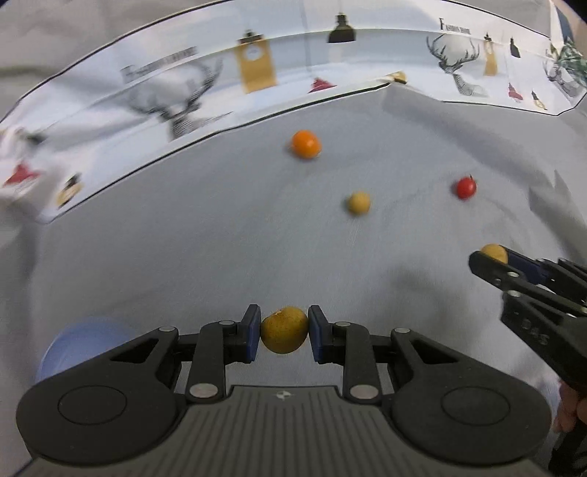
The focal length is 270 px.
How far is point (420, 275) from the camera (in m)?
0.276
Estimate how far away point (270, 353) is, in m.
0.245
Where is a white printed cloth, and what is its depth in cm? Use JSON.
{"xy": [220, 84], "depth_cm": 41.3}
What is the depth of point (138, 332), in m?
0.256
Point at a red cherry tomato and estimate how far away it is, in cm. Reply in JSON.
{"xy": [466, 188], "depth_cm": 31.6}
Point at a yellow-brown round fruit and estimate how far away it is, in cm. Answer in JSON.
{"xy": [284, 329], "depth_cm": 12.4}
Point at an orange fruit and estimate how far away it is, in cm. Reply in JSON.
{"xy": [306, 144], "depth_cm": 34.0}
